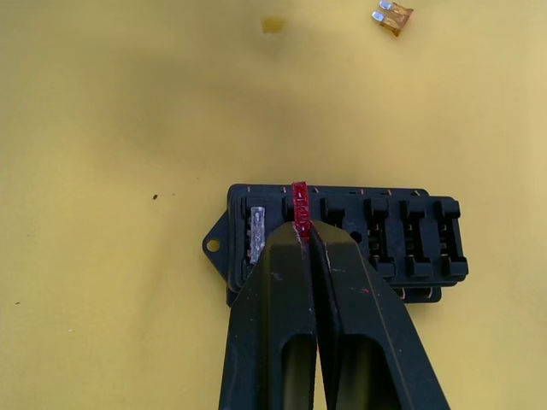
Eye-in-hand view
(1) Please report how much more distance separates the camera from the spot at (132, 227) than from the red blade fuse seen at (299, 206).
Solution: 22 millimetres
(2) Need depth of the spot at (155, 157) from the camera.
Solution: 145 millimetres
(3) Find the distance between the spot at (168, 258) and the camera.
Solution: 136 millimetres
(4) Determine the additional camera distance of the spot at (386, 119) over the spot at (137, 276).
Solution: 38 millimetres
